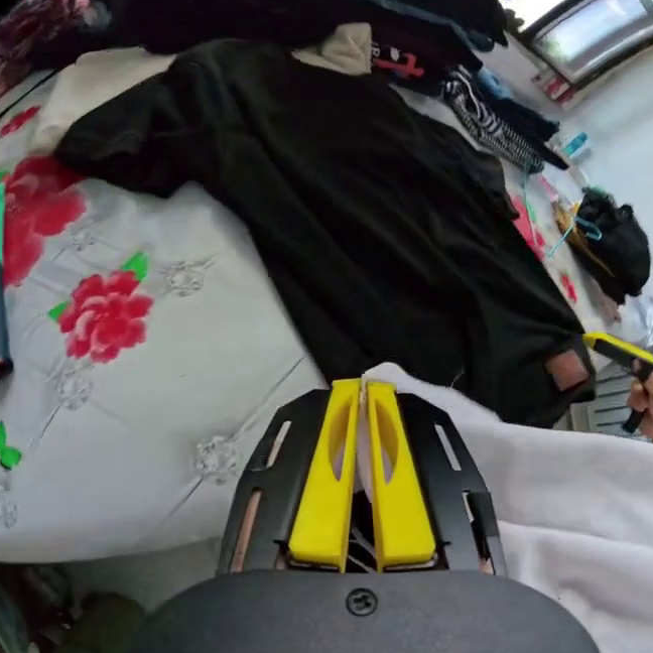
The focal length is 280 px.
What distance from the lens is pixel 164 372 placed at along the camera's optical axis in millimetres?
194

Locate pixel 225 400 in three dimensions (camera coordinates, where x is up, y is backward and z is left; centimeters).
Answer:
(-5.2, -19.9, 7.6)

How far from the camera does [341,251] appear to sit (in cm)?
27.6

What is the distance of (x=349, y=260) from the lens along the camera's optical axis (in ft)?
0.899

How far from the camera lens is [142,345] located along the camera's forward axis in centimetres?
19.6

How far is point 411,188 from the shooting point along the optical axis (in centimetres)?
36.3

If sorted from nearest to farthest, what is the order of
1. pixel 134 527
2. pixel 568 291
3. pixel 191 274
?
pixel 134 527
pixel 191 274
pixel 568 291

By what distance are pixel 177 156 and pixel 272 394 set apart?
0.783 ft

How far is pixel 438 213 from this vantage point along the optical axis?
36.7cm

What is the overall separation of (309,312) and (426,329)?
123 mm

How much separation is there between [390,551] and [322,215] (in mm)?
293

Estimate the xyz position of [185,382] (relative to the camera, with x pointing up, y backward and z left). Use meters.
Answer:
(-0.037, -0.196, 0.105)

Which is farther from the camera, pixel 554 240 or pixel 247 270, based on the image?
pixel 554 240

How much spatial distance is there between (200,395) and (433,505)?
0.596ft

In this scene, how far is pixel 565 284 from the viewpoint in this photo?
1.610ft

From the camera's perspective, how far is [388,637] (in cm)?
2.9

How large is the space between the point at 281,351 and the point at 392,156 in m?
0.316

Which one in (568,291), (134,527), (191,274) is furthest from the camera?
(568,291)

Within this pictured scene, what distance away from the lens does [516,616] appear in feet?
0.086

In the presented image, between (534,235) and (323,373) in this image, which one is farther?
(534,235)

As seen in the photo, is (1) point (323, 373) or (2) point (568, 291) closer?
(1) point (323, 373)

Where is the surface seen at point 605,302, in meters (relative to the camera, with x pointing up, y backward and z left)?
(0.118, -0.581, -0.806)

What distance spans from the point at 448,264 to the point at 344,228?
12.8cm
